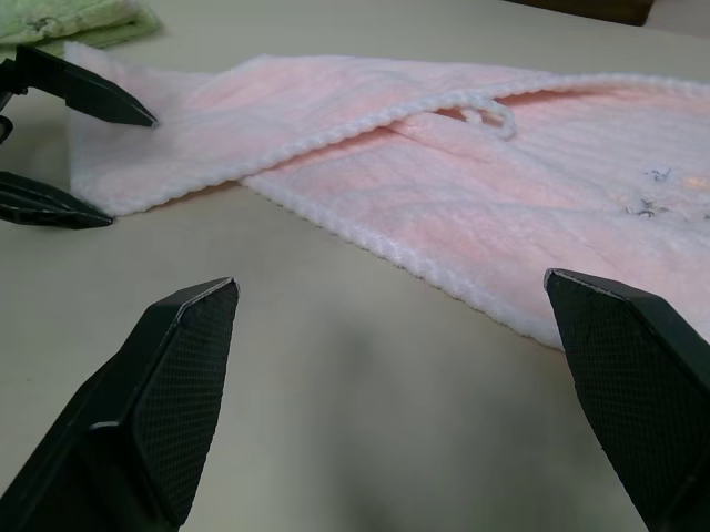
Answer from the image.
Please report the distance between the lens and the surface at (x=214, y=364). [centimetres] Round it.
about 8 centimetres

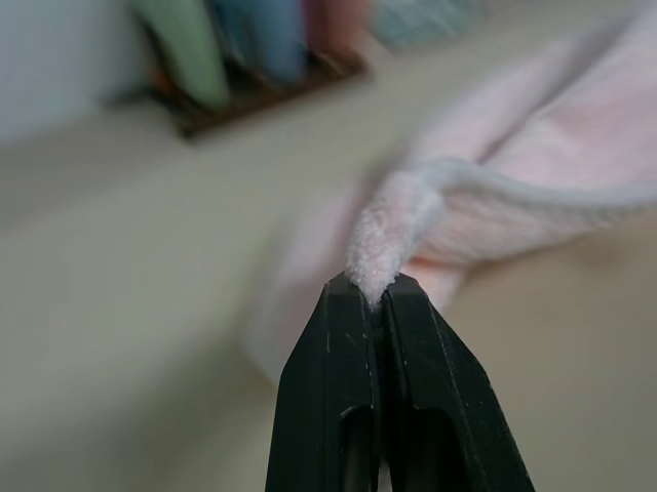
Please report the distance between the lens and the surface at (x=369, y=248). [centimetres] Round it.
about 8 centimetres

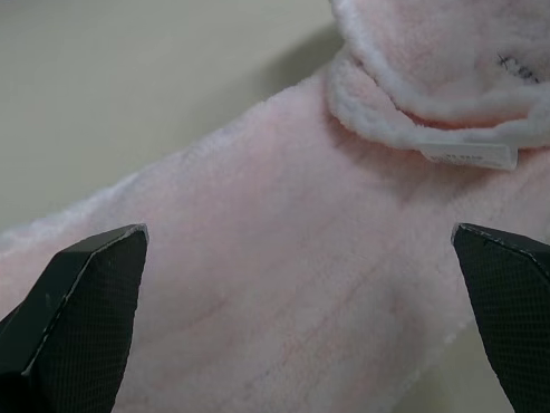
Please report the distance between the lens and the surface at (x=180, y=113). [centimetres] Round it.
about 21 centimetres

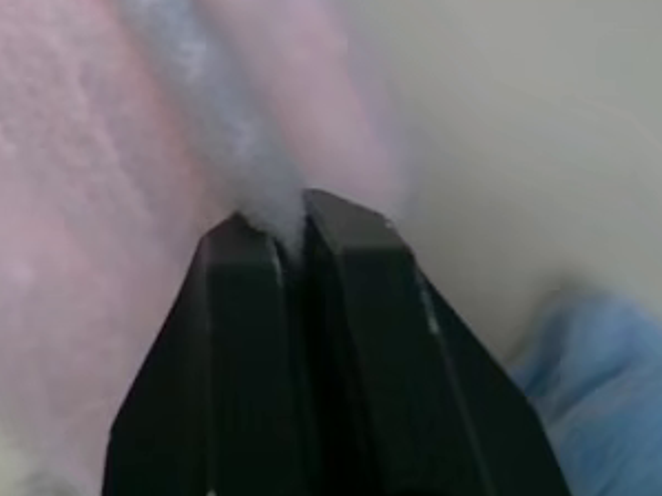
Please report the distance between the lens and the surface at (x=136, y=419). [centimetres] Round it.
about 6 centimetres

